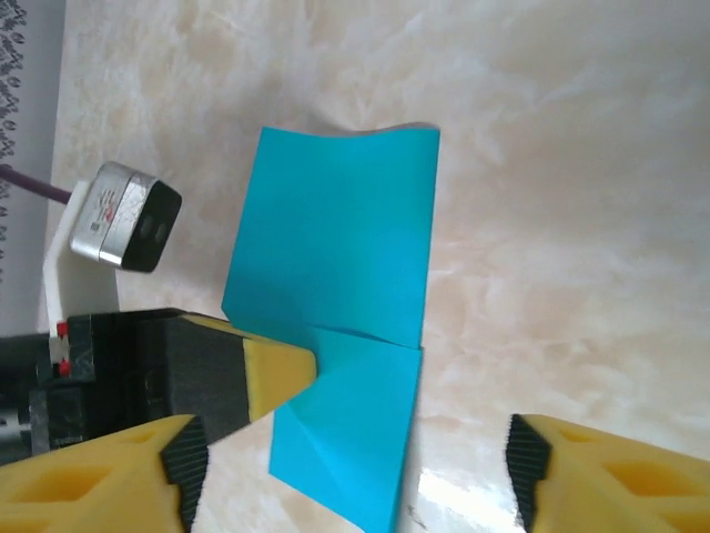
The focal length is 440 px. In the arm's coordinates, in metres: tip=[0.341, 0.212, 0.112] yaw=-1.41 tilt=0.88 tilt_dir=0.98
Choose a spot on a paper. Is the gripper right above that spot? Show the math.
Paper: pixel (326, 280)
Where the gripper would land: (528, 382)
Gap right in the image ≈ -0.106 m
Gap up in the image ≈ 0.046 m
Image right, in the arm's axes = (cos(yaw), sin(yaw)) = (cos(-1.41), sin(-1.41)) = (0.160, -0.987)
Image up, in the arm's axes = (-sin(yaw), cos(yaw)) = (0.987, 0.160)
Move = gap right × image right + gap up × image up = -0.106 × (0.160, -0.987) + 0.046 × (0.987, 0.160) = (0.028, 0.112) m
New position = tip + move = (0.341, 0.212) + (0.028, 0.112) = (0.369, 0.324) m
Distance to move = √(0.028² + 0.112²) = 0.115 m
Lined up (within 0.02 m)? 0.115 ≥ 0.02, so no
